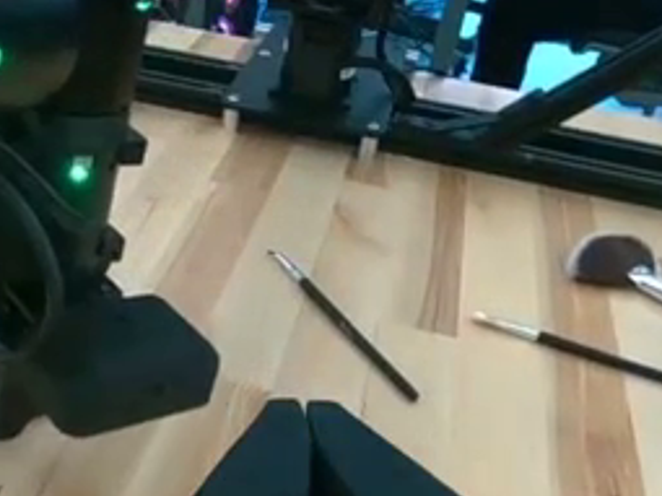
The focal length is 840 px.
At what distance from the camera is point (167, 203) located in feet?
1.77

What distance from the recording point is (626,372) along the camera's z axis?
0.47 metres

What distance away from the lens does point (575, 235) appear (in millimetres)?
596

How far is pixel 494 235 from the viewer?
1.894 feet

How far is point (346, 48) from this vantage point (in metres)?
0.63

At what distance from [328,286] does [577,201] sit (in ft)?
0.78

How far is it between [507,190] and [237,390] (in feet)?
1.00

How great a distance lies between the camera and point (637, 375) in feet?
1.55

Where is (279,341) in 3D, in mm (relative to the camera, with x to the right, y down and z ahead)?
(-28, 50, 443)

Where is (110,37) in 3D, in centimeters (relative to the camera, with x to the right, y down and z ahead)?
(-6.9, -6.5, 26.0)

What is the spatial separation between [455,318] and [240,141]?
9.26 inches

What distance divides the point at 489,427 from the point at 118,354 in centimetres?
20.7

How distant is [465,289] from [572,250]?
101mm

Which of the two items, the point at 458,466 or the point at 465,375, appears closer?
the point at 458,466

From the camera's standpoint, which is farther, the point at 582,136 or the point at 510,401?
the point at 582,136

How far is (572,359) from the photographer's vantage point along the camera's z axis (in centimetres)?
47.3

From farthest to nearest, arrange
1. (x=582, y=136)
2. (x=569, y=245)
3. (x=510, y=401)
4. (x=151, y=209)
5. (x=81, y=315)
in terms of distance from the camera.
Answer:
1. (x=582, y=136)
2. (x=569, y=245)
3. (x=151, y=209)
4. (x=510, y=401)
5. (x=81, y=315)

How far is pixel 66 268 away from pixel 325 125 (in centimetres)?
37.9

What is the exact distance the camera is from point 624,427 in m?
0.43

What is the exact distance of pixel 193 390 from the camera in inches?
11.47

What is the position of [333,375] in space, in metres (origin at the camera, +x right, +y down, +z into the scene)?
(0.000, 0.065, 0.427)

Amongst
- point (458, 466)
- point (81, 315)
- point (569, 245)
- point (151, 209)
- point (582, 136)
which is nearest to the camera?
point (81, 315)
